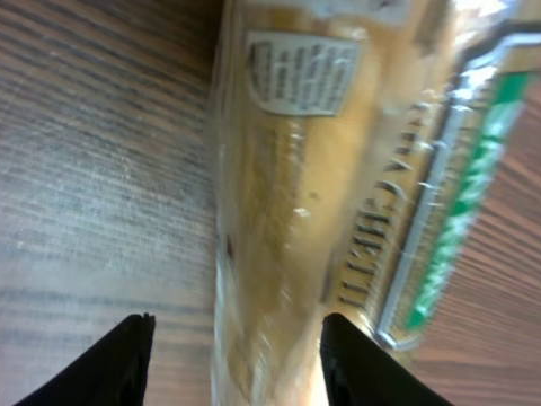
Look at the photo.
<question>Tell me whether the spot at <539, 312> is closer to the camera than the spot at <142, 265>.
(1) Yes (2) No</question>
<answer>2</answer>
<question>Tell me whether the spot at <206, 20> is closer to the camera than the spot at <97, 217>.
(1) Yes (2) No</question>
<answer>1</answer>
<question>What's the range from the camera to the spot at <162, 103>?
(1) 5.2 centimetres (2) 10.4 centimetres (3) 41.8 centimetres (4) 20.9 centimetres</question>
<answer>2</answer>
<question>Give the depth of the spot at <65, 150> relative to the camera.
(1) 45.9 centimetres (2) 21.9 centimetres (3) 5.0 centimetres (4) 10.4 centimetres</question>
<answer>4</answer>
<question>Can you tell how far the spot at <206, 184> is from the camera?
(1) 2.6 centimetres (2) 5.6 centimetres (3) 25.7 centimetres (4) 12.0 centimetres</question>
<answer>4</answer>
